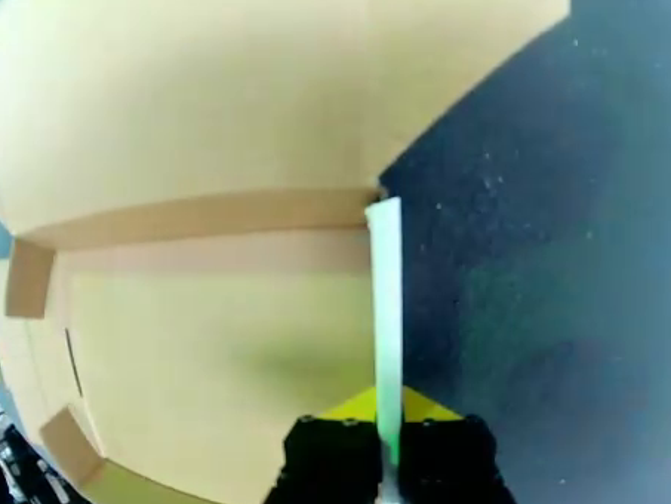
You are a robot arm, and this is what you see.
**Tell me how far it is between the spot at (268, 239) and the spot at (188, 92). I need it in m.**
Around 0.080m, point to point.

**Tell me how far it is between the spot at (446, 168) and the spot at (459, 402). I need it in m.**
Around 0.085m, point to point.

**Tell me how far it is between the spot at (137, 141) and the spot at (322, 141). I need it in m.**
Around 0.094m, point to point.

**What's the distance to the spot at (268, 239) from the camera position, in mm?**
It's about 107mm away.

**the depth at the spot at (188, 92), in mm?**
115mm, roughly.

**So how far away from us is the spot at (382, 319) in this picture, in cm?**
I'd say 6.5cm.

